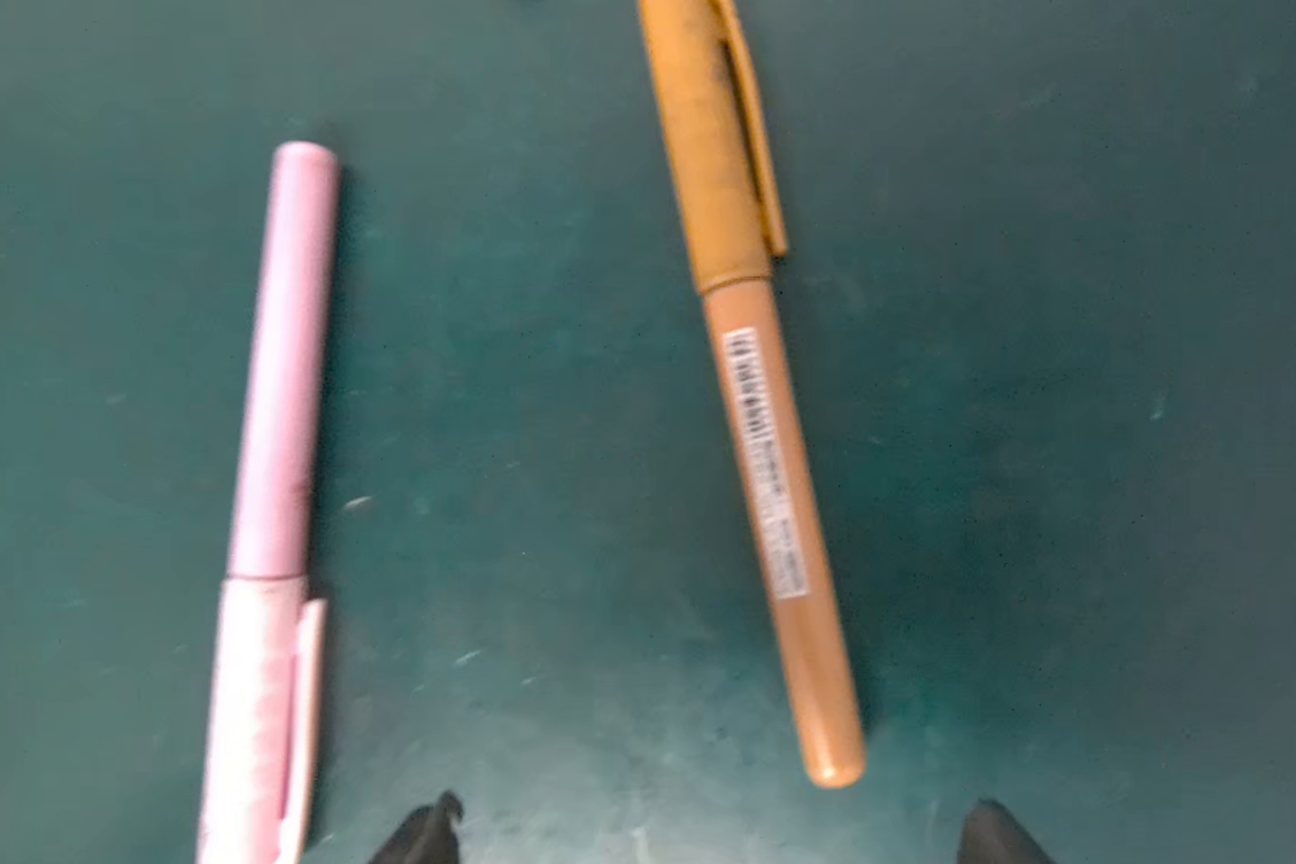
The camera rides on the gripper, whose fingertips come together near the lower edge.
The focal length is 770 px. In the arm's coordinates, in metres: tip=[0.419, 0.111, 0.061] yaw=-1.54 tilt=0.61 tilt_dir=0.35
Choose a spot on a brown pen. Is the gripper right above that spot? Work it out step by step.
Brown pen: pixel (757, 410)
Spot straight below the gripper: (753, 738)
Offset right in the image: about 0.003 m
Offset up in the image: about 0.054 m
Image right, in the arm's axes = (cos(yaw), sin(yaw)) = (cos(-1.54), sin(-1.54)) = (0.031, -1.000)
Image up, in the arm's axes = (-sin(yaw), cos(yaw)) = (1.000, 0.031)
Move = offset right * image right + offset up * image up = 0.003 * (0.031, -1.000) + 0.054 * (1.000, 0.031) = (0.054, -0.001) m
New position = tip + move = (0.419, 0.111) + (0.054, -0.001) = (0.473, 0.110) m
Distance to move = sqrt(0.054^2 + (-0.001)^2) = 0.054 m
Lined up (within 0.02 m)? 0.054 >= 0.02, so no
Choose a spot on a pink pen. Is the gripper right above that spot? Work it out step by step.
Pink pen: pixel (275, 481)
Spot straight below the gripper: (753, 738)
Offset right in the image: about -0.091 m
Offset up in the image: about 0.043 m
Image right, in the arm's axes = (cos(yaw), sin(yaw)) = (cos(-1.54), sin(-1.54)) = (0.031, -1.000)
Image up, in the arm's axes = (-sin(yaw), cos(yaw)) = (1.000, 0.031)
Move = offset right * image right + offset up * image up = -0.091 * (0.031, -1.000) + 0.043 * (1.000, 0.031) = (0.040, 0.092) m
New position = tip + move = (0.419, 0.111) + (0.040, 0.092) = (0.459, 0.203) m
Distance to move = sqrt(0.040^2 + 0.092^2) = 0.100 m
Lined up (within 0.02 m)? 0.100 >= 0.02, so no
